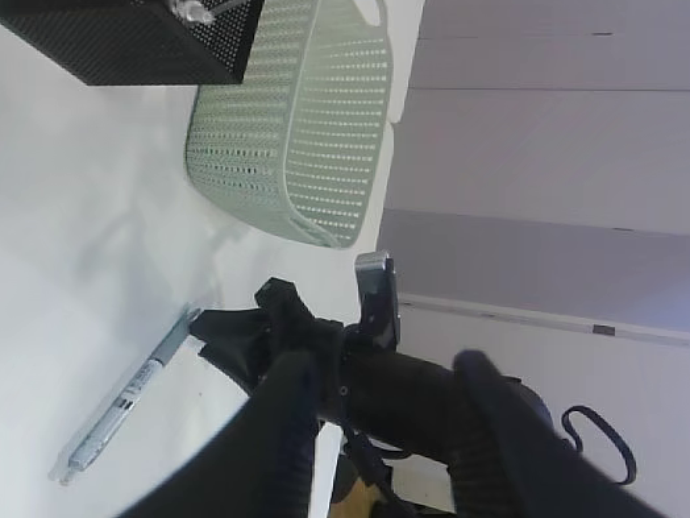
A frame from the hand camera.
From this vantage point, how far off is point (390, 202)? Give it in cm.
194.9 centimetres
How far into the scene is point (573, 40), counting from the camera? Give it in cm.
161.5 centimetres
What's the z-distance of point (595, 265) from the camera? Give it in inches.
63.4 inches
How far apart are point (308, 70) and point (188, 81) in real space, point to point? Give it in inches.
10.7 inches
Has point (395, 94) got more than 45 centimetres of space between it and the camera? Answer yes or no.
yes
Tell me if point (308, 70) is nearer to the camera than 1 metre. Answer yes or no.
yes
